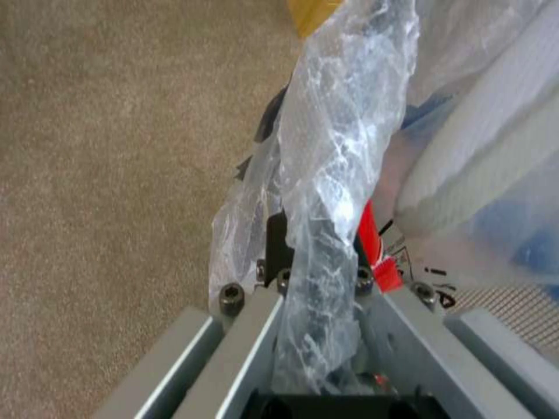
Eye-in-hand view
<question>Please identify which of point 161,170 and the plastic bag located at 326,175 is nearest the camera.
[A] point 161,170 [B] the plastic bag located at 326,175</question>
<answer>[B]</answer>
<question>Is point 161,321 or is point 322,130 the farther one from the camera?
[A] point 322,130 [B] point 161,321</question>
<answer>[B]</answer>
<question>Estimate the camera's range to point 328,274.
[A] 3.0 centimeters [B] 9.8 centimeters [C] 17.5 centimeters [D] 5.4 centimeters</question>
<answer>[B]</answer>
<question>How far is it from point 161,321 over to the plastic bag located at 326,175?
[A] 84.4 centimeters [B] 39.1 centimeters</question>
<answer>[B]</answer>
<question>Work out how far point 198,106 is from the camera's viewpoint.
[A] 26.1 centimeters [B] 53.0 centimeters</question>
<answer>[B]</answer>
